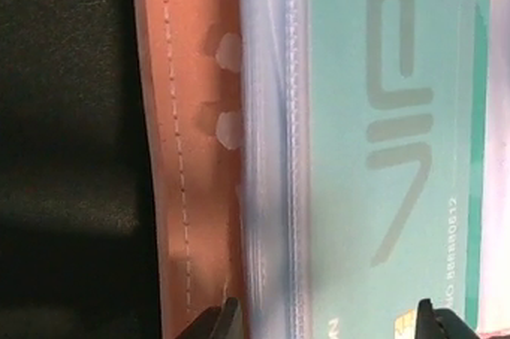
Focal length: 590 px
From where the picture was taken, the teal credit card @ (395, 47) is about 113 mm away.
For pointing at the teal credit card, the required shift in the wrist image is up.
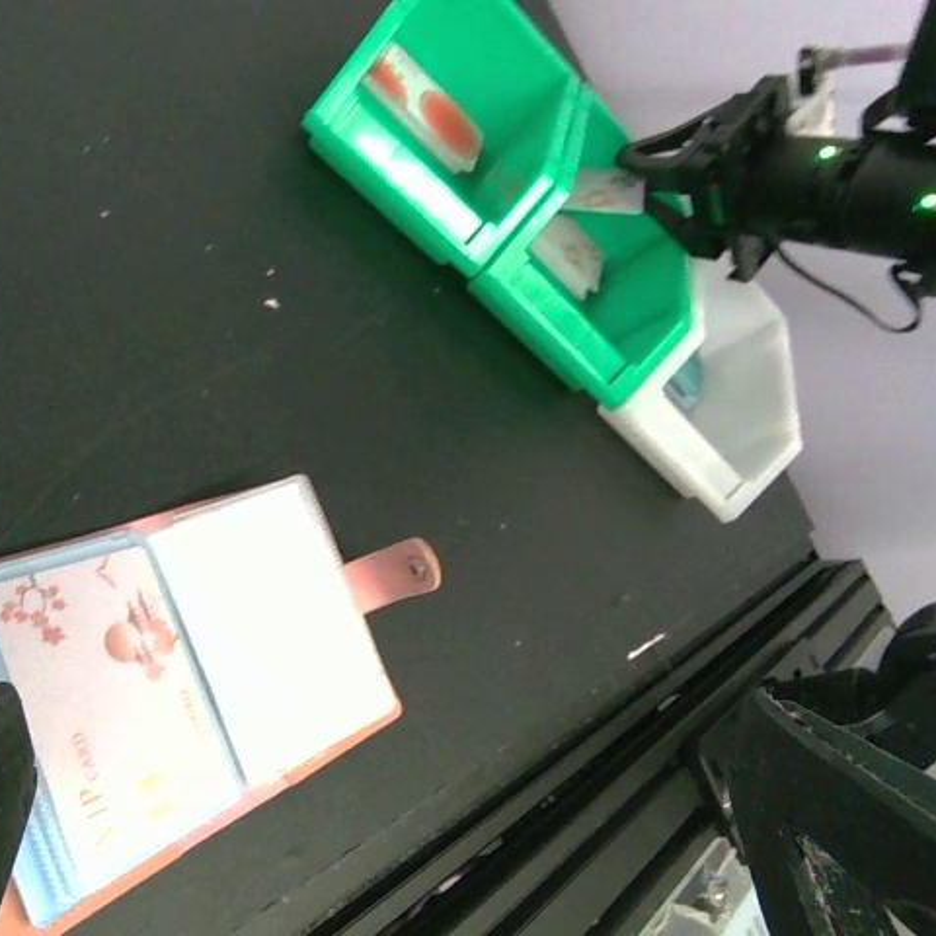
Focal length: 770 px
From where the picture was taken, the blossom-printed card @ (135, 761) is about 222 mm away.
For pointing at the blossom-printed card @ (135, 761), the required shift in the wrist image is down.
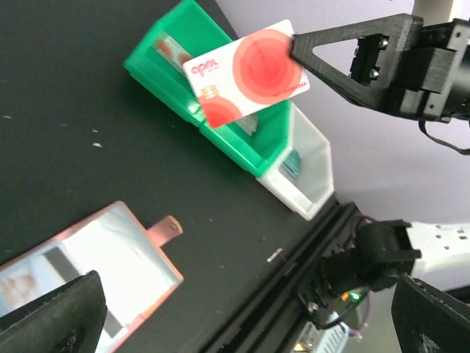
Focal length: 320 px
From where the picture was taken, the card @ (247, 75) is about 236 mm away.
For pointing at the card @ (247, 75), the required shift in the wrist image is up.
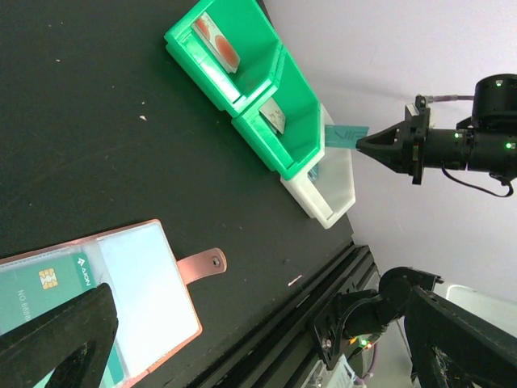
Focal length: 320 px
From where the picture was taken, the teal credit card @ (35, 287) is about 173 mm away.
